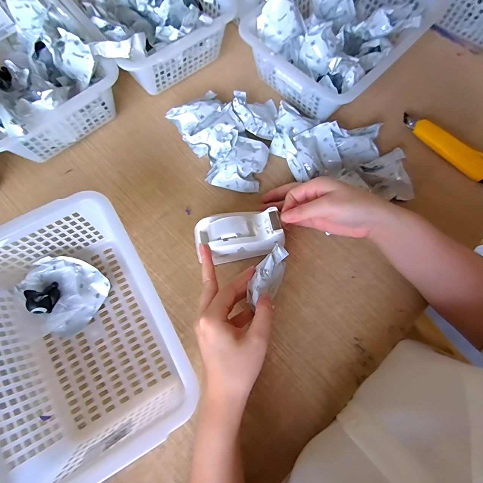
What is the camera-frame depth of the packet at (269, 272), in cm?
32.3
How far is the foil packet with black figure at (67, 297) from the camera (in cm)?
35.4
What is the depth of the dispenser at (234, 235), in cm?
35.8
